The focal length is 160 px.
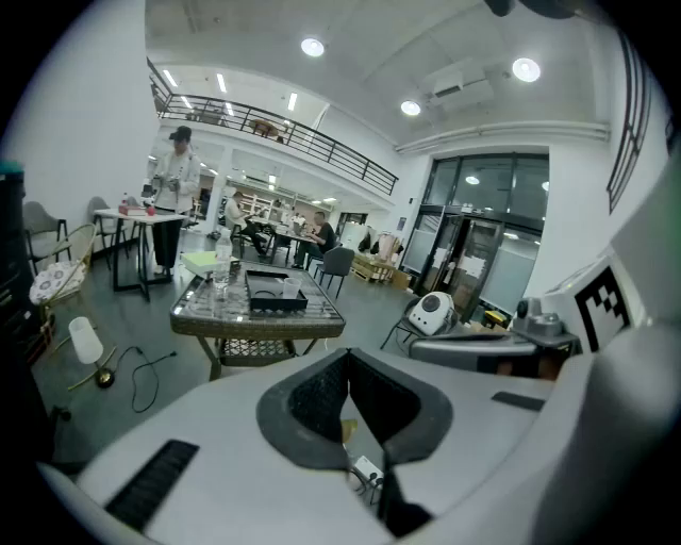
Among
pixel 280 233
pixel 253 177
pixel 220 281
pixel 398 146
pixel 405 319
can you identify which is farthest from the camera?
pixel 398 146

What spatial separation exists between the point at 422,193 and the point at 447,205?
988 millimetres

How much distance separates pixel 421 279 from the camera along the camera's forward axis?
430.5 centimetres

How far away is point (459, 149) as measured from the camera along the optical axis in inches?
122.83

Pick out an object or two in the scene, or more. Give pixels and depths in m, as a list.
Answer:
- cup (289,284): 0.588 m
- tray (276,302): 0.565 m

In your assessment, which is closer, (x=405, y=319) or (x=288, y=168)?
(x=405, y=319)

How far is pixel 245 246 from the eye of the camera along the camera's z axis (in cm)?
352.9

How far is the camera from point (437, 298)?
136.9 centimetres

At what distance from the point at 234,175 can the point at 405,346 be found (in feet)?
17.41

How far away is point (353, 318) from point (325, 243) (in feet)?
4.62

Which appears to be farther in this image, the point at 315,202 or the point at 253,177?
the point at 315,202

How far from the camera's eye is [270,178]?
4.18 m

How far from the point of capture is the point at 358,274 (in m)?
4.38

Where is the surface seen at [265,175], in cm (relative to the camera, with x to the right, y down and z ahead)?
(-225.5, -286.9, 403.7)

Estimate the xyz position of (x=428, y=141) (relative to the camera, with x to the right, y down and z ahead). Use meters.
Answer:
(2.500, -3.842, 3.577)

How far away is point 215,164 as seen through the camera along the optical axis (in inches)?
119.40

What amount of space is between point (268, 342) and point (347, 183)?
191.02 inches

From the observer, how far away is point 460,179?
3624mm
